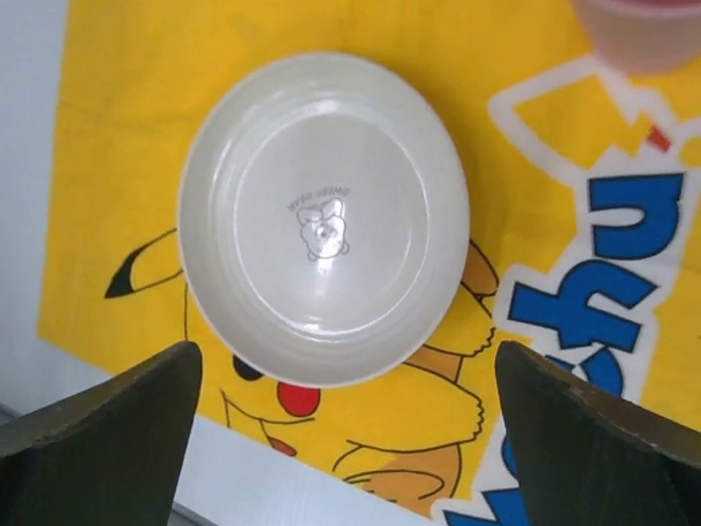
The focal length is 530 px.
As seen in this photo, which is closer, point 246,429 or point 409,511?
point 409,511

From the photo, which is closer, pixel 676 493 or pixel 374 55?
pixel 676 493

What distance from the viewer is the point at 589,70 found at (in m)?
0.267

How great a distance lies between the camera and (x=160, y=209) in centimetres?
39.8

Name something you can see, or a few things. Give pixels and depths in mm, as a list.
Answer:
- cup (657, 38): 176 mm

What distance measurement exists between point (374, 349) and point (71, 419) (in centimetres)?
23.5

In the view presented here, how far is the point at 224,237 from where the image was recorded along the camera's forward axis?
0.367 metres

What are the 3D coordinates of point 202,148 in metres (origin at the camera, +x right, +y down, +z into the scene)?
(-0.097, -0.075, 0.350)

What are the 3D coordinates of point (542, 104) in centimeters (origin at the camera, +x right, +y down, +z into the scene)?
(10.1, -8.4, 27.8)

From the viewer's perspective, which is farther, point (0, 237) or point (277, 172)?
point (0, 237)

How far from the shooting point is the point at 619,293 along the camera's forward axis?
268mm

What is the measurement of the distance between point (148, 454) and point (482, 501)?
0.833ft

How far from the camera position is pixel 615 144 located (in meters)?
0.264

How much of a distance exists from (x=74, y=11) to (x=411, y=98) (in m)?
0.306

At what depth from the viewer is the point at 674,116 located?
0.828ft

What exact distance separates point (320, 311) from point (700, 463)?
28.1cm

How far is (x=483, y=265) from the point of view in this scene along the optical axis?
296 millimetres

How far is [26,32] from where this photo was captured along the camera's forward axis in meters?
0.451
